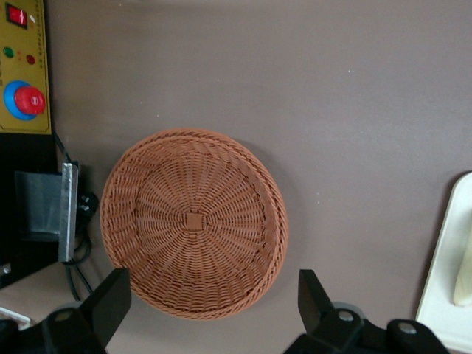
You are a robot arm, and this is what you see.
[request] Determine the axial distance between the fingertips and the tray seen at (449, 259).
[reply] The tray seen at (449, 259) is 23.5 cm ahead.
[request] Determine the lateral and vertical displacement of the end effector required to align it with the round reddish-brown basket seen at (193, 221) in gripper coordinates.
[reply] The sideways and vertical offset from the gripper's axis to the round reddish-brown basket seen at (193, 221) is 5.9 cm left and 6.5 cm down.
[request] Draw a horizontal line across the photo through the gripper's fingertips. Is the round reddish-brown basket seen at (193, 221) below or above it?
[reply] The round reddish-brown basket seen at (193, 221) appears above the gripper's fingertips in the photo.
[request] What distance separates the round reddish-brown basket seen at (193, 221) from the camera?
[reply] It's roughly 47.0 cm from the lens.
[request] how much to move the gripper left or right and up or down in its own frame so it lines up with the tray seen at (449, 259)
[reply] In the gripper's frame, pointing the fingers straight at the tray seen at (449, 259) calls for a shift of 32.1 cm right and 10.2 cm down.
